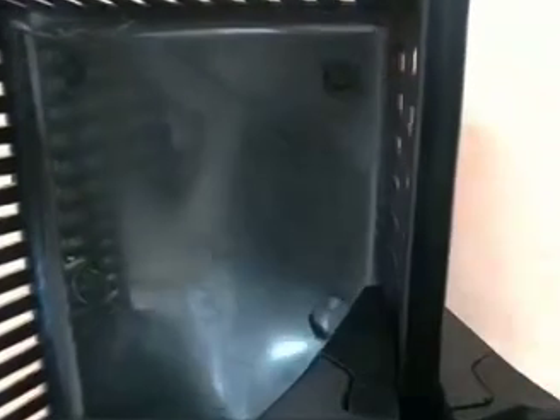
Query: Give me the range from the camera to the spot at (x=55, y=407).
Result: 17.2 centimeters
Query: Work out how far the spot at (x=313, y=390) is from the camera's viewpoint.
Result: 6.4 centimeters
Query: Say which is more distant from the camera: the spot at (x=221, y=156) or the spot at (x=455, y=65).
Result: the spot at (x=221, y=156)
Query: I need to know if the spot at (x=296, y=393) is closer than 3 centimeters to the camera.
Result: nope
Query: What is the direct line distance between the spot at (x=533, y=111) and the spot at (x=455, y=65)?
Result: 6.7 centimeters
